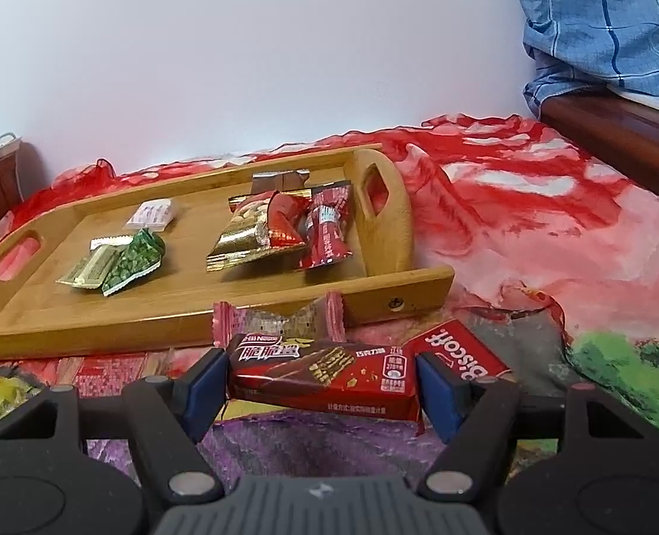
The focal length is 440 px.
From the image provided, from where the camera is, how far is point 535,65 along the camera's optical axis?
2.075ft

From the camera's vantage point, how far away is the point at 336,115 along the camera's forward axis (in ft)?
2.269

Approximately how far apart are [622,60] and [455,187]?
43.1 cm

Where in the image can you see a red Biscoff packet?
[458,356]

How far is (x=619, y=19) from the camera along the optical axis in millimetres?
501

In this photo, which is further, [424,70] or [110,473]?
[424,70]

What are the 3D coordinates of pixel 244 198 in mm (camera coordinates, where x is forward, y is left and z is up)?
(325, 64, 52)

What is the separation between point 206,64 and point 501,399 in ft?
2.326

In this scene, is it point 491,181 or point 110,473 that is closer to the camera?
point 110,473

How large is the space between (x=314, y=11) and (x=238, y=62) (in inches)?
5.80

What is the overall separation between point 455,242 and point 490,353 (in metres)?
0.105

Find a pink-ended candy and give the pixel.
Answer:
(278, 324)

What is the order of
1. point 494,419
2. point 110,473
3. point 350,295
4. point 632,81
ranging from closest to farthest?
point 110,473 < point 494,419 < point 350,295 < point 632,81

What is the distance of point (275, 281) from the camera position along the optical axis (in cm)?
26.8

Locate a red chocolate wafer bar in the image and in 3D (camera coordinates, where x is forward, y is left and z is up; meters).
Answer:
(325, 377), at (0.130, 0.001, -0.033)

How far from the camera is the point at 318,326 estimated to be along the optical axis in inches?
8.17

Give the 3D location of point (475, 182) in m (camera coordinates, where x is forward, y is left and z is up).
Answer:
(0.375, -0.131, 0.075)

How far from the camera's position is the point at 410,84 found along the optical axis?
2.175 feet

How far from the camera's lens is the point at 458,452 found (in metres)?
0.067

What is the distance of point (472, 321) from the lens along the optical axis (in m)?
0.215
